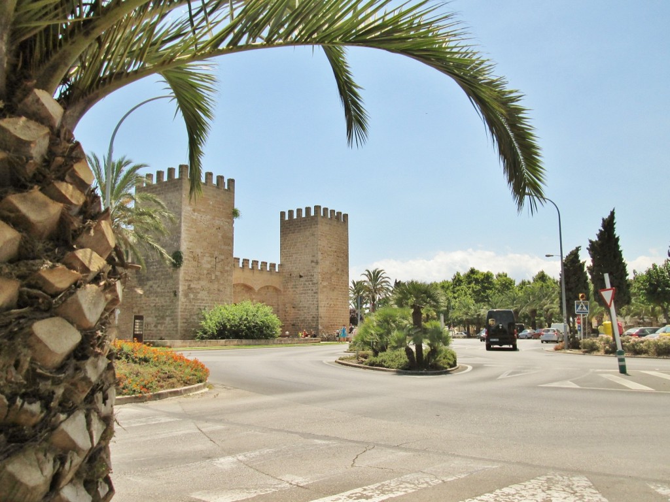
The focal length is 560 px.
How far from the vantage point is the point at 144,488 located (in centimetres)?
483

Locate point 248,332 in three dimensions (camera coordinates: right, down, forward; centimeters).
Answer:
(-539, 506, 3488)

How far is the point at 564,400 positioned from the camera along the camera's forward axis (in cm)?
1035

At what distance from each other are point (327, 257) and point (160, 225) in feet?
68.8

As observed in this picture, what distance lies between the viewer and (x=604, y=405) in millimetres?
9602

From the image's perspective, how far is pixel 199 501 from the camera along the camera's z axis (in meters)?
4.41

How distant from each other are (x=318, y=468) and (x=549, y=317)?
240 feet

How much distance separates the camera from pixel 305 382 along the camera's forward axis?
534 inches

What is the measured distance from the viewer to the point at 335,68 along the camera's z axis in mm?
5133

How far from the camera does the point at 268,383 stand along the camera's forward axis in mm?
13180

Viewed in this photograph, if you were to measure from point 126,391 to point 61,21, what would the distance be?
8.99 m

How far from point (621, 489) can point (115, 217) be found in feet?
74.2

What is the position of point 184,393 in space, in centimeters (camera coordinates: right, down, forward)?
(-306, 289, 1140)

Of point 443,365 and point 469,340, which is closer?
point 443,365

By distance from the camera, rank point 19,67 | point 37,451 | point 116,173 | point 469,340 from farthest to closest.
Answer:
point 469,340 > point 116,173 > point 19,67 > point 37,451

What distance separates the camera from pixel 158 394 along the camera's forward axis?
10781mm

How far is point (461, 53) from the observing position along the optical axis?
3936 mm

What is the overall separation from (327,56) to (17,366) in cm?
367

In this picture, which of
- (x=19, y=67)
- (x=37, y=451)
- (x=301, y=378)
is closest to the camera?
(x=37, y=451)

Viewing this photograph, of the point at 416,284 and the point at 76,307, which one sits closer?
the point at 76,307

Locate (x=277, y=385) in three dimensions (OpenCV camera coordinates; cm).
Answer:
(-130, 306, 1271)

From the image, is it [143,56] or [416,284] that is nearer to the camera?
[143,56]

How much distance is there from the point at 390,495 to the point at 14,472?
123 inches
